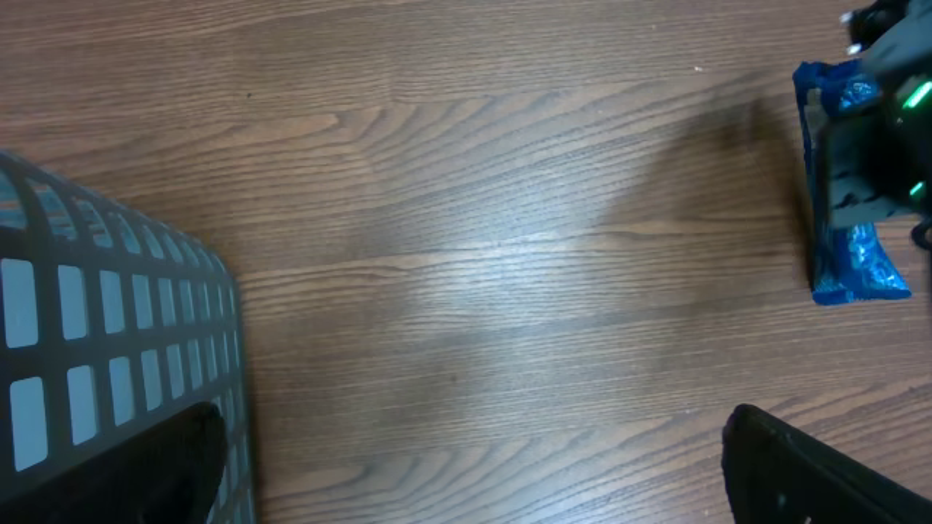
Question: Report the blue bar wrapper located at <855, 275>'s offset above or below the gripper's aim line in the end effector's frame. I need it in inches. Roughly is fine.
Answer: 4in down.

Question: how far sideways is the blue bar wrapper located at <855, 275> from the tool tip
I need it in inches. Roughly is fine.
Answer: 12in right.

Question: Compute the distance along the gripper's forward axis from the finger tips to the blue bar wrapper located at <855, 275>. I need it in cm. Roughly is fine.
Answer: 25cm.

